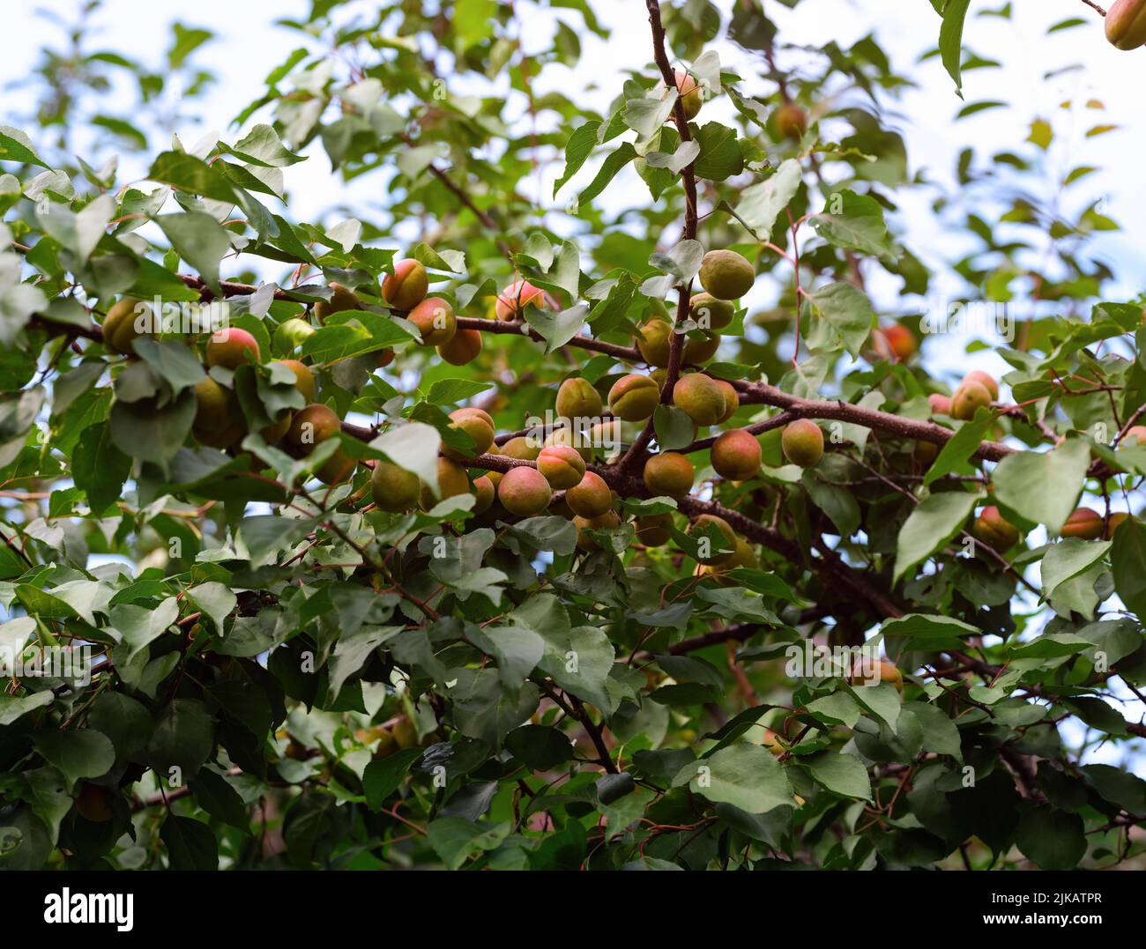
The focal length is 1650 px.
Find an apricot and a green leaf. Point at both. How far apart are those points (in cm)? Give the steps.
Apricot: at (217, 415), depth ≈ 89.1 cm
Green leaf: at (740, 778), depth ≈ 96.8 cm
Gap in the image plane ≈ 35.9 cm
Depth gap = 96.8 − 89.1 = 7.7 cm
Distance = √(gap in the image plane² + depth gap²) = √(35.9² + 7.7²) = 36.7 cm
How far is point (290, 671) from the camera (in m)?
1.023
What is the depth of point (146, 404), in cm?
86.3
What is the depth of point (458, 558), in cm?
95.6
